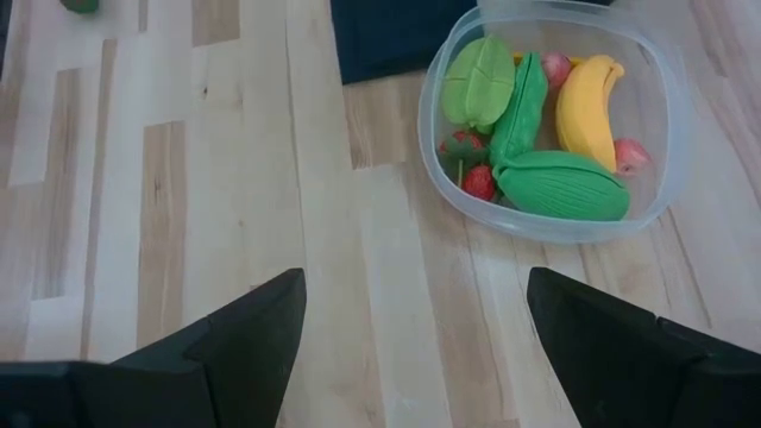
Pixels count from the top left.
How far across, left or right, is the banana from the jaws? No need to be exact. -> Right: 13 cm.
Quick one: lateral offset from the jaws to the produce at (479, 79)? No need to be exact. -> Right: 6 cm.
Per the end effector's camera, does it need to go up or down to point at the produce at (479, 79)? -> Up.
Along the gripper's pointing direction, how far is the fingertip plane from the banana? No need to be exact. -> Approx. 18 cm.
